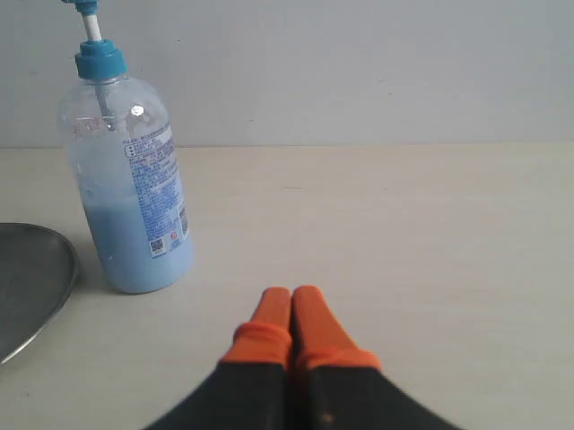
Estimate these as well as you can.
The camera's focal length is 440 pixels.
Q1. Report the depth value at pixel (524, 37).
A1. Roughly 0.582m.

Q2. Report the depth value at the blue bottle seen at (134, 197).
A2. Roughly 0.369m.

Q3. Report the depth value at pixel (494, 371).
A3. Roughly 0.328m.

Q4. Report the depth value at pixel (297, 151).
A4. Roughly 0.678m.

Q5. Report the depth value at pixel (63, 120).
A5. Roughly 0.345m.

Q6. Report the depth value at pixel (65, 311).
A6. Roughly 0.402m.

